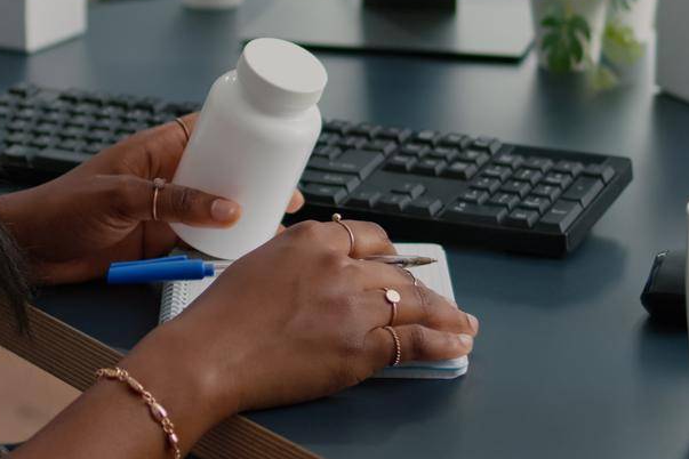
what depth is the spiral notebook at
A: 5.9 metres
B: 3.1 metres
C: 1.6 metres
Answer:
C
Is the gap between the camera and the black keyboard smaller than 3 metres?
A: Yes
B: No
Answer:
A
In this picture, how far from the camera is the surface at 597,14?
A: 2.1 metres
B: 3.4 metres
C: 5.5 metres
Answer:
A
